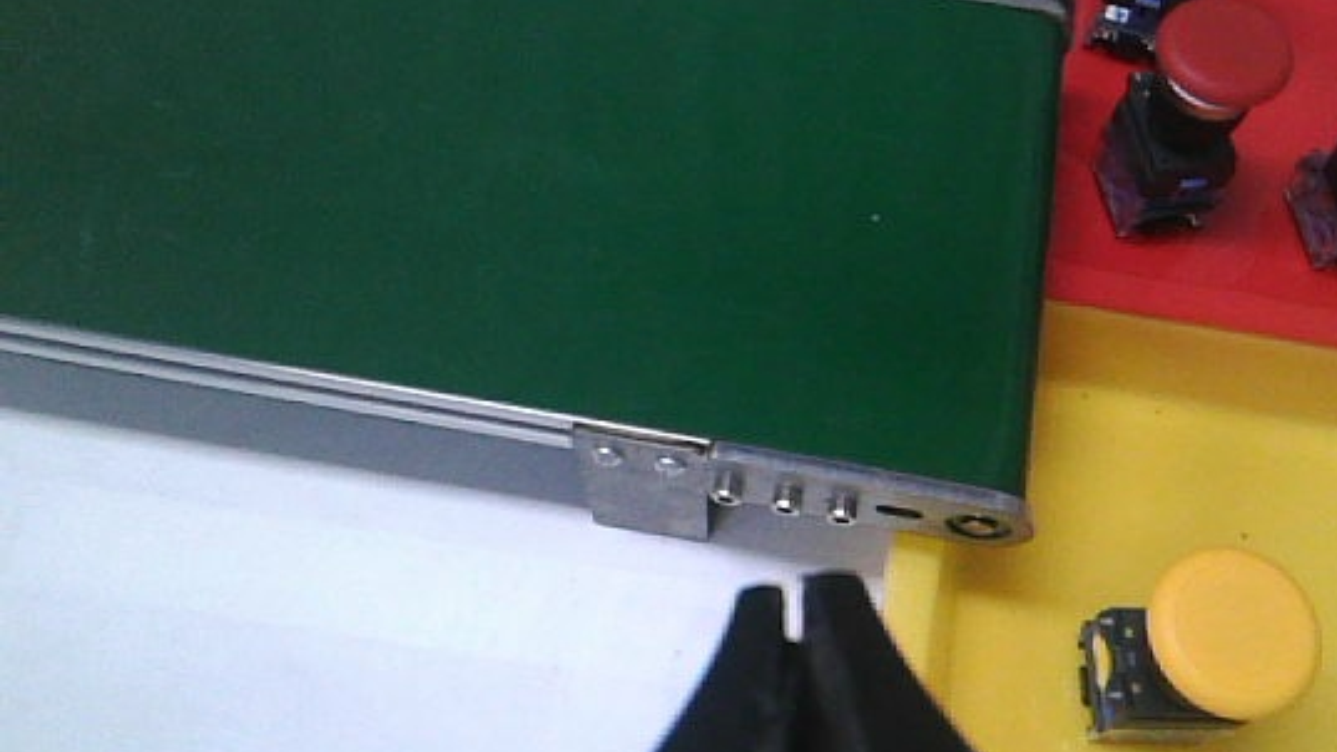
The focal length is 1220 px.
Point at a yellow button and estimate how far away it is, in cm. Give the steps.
Location: (1231, 626)
Edges: (1177, 689), (1288, 578)
Span in the image = √((1288 - 1177)² + (689 - 578)²) = 157 px
True span ≈ 3.6 cm
Distance = focal length × true span / span in the image = 1220 × 3.6 / 157 = 28.0 cm
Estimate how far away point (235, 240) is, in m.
0.308
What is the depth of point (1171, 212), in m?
0.388
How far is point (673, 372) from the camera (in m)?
0.300
